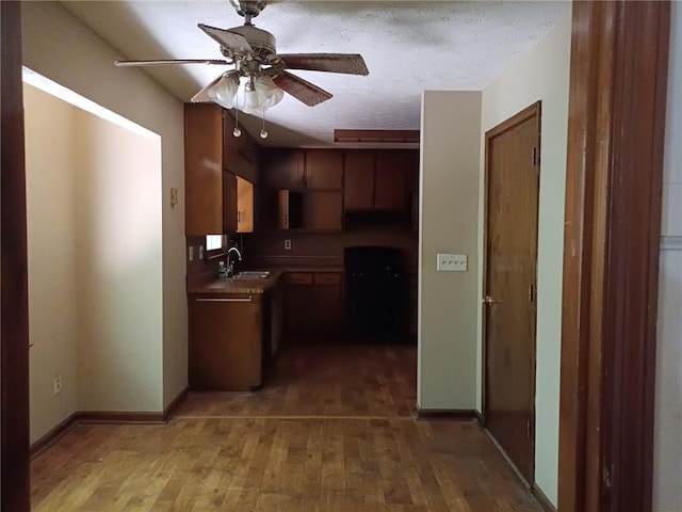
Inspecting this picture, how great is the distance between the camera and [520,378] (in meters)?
2.85

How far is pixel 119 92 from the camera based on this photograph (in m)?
2.86

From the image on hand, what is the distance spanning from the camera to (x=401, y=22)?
7.68 ft

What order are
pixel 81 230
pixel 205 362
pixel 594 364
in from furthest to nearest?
pixel 205 362, pixel 81 230, pixel 594 364

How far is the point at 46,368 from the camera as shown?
314 cm

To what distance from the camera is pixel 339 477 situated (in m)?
2.80

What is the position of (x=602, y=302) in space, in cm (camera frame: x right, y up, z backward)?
(38, -7, -73)

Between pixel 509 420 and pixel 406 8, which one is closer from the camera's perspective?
pixel 406 8

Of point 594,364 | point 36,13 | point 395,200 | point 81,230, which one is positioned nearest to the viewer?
point 594,364

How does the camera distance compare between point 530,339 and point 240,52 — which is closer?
point 240,52

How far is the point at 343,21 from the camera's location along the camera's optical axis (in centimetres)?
233

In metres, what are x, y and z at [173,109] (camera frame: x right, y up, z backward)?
(-1.25, 1.09, -3.73)

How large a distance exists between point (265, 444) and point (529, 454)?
1591mm

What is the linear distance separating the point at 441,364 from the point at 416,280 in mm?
2620

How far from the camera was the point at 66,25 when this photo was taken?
2270 millimetres

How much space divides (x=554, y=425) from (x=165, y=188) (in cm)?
286

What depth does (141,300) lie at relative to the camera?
3508 millimetres

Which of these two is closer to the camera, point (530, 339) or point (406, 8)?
point (406, 8)

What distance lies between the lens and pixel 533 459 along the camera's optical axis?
264cm

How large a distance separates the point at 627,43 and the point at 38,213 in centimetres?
327

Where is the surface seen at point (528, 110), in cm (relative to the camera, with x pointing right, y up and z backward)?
(101, 78, -270)

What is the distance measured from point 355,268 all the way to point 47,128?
377cm

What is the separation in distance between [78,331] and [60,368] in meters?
0.30
